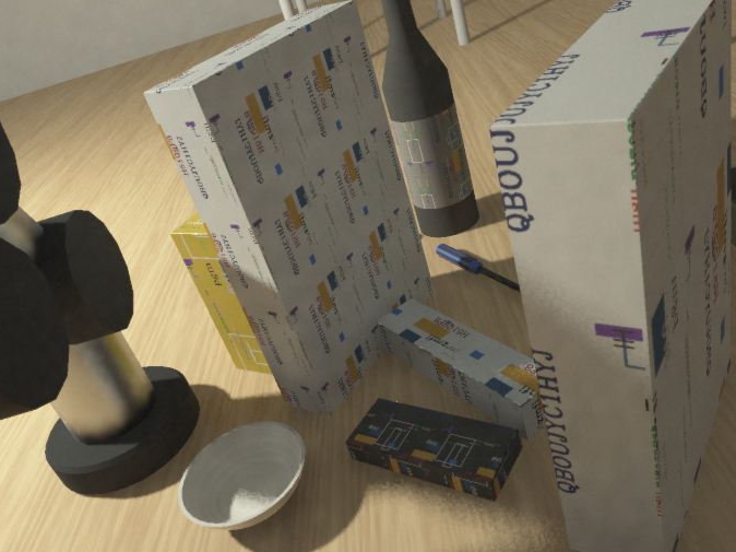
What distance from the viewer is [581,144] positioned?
258 mm

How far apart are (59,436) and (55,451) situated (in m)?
0.021

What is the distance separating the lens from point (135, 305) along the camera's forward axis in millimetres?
884

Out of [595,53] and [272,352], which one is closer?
[595,53]

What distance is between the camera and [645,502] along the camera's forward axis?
35.3 cm

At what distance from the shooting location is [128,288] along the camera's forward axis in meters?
0.591

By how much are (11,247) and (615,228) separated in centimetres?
35.3

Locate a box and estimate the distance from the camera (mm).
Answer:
(628, 259), 275 mm

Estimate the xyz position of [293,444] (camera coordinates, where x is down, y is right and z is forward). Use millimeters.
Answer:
(137, -61, 536)

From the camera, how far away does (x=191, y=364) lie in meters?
0.722

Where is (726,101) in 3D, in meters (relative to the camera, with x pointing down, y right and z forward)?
(-0.103, 0.212, 0.390)

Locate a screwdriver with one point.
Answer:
[471,265]

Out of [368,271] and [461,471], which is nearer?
[461,471]

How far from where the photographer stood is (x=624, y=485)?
355mm

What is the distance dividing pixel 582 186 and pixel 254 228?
0.282 metres

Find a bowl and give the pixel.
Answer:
(242,476)

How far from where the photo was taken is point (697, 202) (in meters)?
0.350

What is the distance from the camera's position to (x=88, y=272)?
52.5cm

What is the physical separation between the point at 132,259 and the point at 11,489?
0.460 metres

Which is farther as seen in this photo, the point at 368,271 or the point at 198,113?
the point at 368,271
